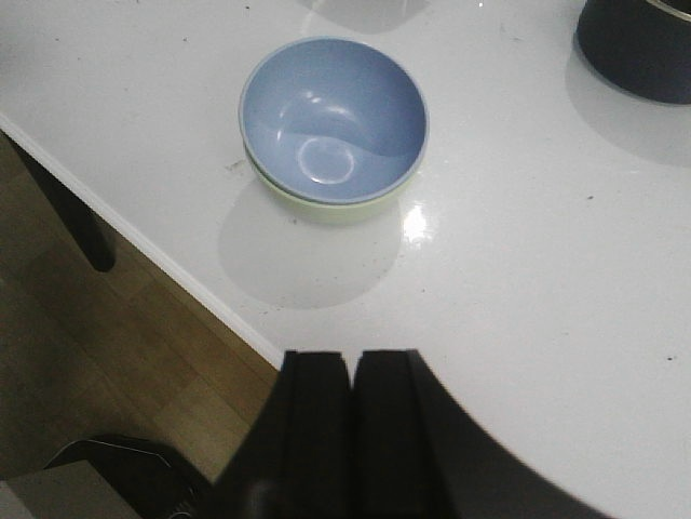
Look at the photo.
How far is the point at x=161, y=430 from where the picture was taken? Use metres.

1.046 metres.

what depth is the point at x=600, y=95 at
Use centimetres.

50.0 centimetres.

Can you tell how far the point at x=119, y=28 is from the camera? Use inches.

20.4 inches.

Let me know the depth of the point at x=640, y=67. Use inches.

18.7 inches.

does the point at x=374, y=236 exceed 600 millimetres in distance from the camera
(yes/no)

No.

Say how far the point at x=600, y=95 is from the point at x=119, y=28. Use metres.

0.462 metres.

